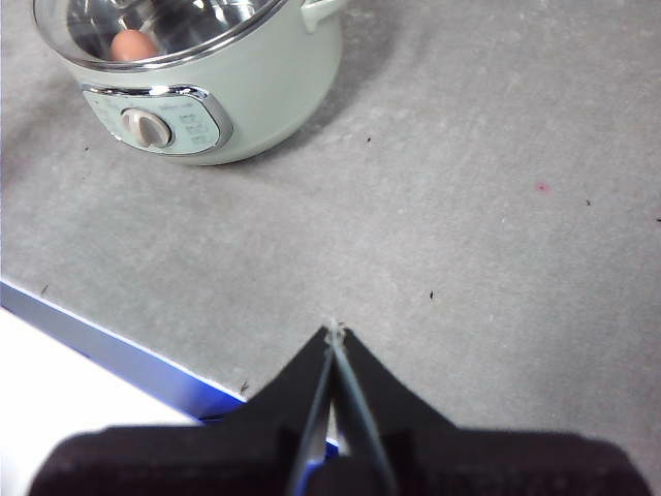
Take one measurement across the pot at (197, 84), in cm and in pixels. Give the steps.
Actual size ≈ 20.6 cm
Edges: (80, 83), (332, 83)
Size in pixels = 332 - 80 = 252 px
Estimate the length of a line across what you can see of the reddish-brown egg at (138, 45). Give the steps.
Actual size ≈ 3.8 cm
Edges: (112, 45), (155, 45)
Size in pixels = 155 - 112 = 43 px
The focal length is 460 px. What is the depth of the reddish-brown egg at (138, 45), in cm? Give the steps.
Distance = focal length × actual size / size in pixels = 460 × 3.8 / 43 = 40.7 cm
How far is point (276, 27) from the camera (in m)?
0.342
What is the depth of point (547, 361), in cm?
32.9
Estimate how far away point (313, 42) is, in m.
0.380
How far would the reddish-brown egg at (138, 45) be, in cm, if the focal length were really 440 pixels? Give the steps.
Distance = focal length × actual size / size in pixels = 440 × 3.8 / 43 = 38.9 cm
